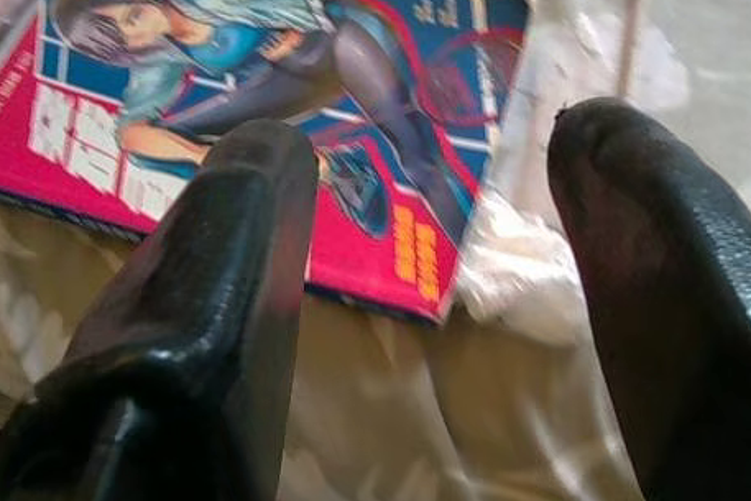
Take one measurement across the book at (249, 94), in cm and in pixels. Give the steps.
Real span ~ 20.5 cm
Endpoints: (23, 30), (486, 162)
Span in pixels = sqrt((486 - 23)**2 + (162 - 30)**2) = 481 px
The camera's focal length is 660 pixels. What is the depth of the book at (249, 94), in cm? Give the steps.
Distance = focal length * real span / span in pixels = 660 * 20.5 / 481 = 28.1 cm
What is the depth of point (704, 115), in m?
0.284
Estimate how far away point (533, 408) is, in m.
0.241
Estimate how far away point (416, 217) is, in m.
0.247
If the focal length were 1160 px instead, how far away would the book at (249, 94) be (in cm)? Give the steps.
Distance = focal length * real span / span in pixels = 1160 * 20.5 / 481 = 49.4 cm
